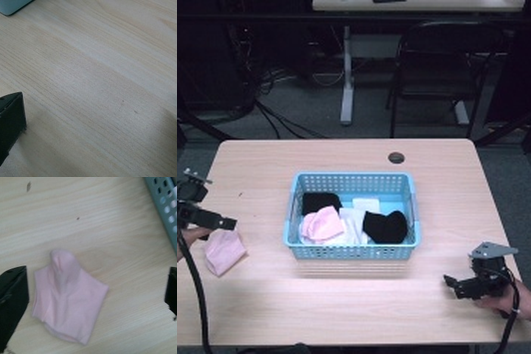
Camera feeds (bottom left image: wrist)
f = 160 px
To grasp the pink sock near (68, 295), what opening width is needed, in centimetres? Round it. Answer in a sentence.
For the pink sock near (68, 295), the width is 10 cm.
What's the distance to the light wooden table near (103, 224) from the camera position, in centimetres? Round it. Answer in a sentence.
The light wooden table near (103, 224) lies at roughly 24 cm from the camera.
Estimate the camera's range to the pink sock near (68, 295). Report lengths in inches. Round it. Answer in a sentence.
The pink sock near (68, 295) has a depth from the camera of 9 in.
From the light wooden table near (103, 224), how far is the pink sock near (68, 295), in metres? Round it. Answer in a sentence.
A string stretched from the light wooden table near (103, 224) to the pink sock near (68, 295) would measure 0.12 m.
